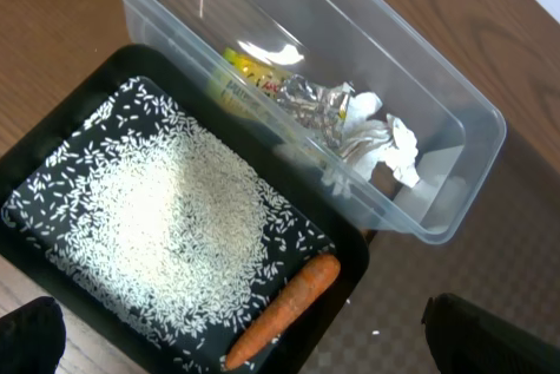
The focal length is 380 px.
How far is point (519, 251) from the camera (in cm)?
41.2
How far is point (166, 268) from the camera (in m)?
0.317
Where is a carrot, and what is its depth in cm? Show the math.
Position in the image: (316, 275)
Edge pixels: (225, 367), (335, 257)
Span in pixels = sqrt((335 - 225)^2 + (367 - 257)^2) = 156 px
Actual span: about 12.8 cm
Depth = focal length * actual span / span in pixels = 380 * 12.8 / 156 = 31.2 cm
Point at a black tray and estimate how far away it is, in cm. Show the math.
Position in the image: (136, 61)
Edge pixels: (42, 121), (309, 351)
Span in pixels = sqrt((309 - 42)^2 + (351 - 121)^2) = 352 px
Actual span: about 27.6 cm
Depth = focal length * actual span / span in pixels = 380 * 27.6 / 352 = 29.8 cm
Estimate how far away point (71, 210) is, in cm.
30.6
